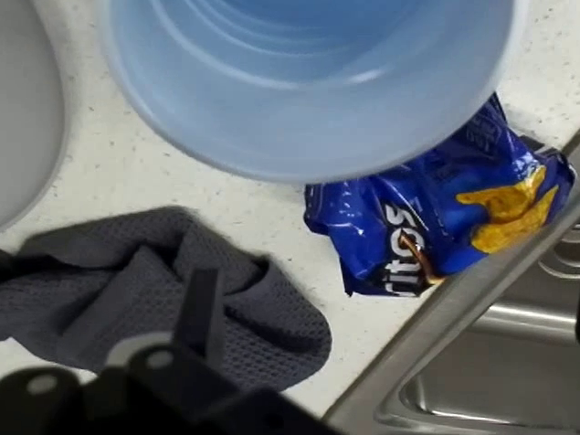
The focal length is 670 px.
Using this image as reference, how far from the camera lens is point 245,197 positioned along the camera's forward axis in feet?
1.179

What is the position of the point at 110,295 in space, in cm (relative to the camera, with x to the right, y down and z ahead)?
(-10.0, 4.3, 36.8)

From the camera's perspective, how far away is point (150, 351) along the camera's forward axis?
11.6 centimetres

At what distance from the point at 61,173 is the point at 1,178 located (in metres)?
0.029

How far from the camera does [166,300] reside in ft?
1.188

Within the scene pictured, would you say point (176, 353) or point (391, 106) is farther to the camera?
point (391, 106)

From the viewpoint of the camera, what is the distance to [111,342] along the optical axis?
1.235ft

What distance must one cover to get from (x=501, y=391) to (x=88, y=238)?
457mm

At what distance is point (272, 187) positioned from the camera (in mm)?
355

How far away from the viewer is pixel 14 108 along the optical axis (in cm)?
30.4

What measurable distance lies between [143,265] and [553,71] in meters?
0.223

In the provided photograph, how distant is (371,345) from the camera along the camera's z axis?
1.633 feet

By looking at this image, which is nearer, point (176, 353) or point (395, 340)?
point (176, 353)

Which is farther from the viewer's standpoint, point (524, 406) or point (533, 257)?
point (524, 406)

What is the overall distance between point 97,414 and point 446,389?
22.16 inches

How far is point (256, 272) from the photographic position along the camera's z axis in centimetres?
38.9

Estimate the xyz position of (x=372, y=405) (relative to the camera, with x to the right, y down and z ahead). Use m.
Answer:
(0.070, 0.161, 0.575)

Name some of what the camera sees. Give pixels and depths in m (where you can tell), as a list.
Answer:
- blue cup [316,78]
- dark cloth [142,295]: 0.362 m
- blue snack bag [453,209]: 0.308 m
